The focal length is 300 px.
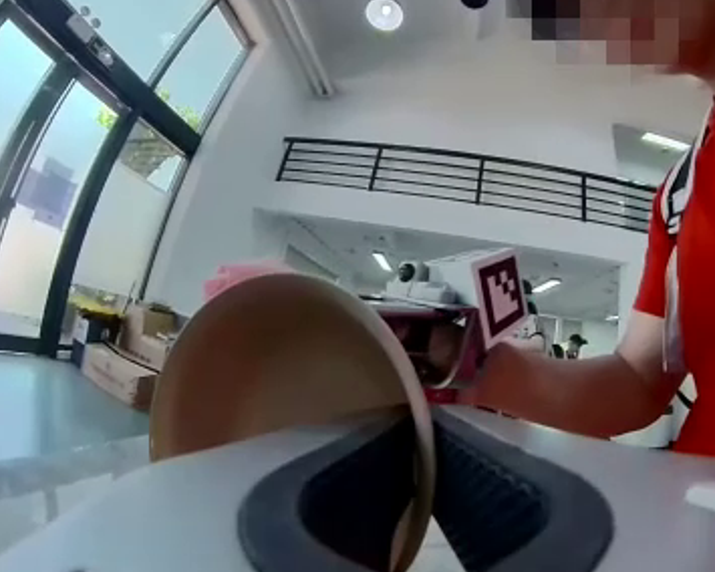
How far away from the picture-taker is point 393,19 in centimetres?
301.4

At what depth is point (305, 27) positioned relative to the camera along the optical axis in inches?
130.85

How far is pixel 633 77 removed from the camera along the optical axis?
3.175 metres

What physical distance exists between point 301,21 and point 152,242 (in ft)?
10.906

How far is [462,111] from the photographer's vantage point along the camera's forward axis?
3852mm

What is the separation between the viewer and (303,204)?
4.103m

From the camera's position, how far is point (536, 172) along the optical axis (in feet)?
11.416

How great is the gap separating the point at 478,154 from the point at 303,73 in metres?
3.050

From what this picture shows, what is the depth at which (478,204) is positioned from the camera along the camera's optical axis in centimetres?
359.2

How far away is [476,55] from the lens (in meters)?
3.909

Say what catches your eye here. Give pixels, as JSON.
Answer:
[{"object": "bowl", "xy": [284, 375]}]

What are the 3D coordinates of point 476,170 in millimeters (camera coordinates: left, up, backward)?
(-1570, 1561, -3679)

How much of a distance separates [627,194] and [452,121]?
9.135 feet

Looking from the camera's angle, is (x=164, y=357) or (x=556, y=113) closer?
(x=164, y=357)

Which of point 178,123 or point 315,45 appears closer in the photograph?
point 178,123

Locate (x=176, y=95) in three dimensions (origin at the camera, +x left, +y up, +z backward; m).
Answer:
(2.073, 2.007, -2.808)

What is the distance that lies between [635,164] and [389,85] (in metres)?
4.575
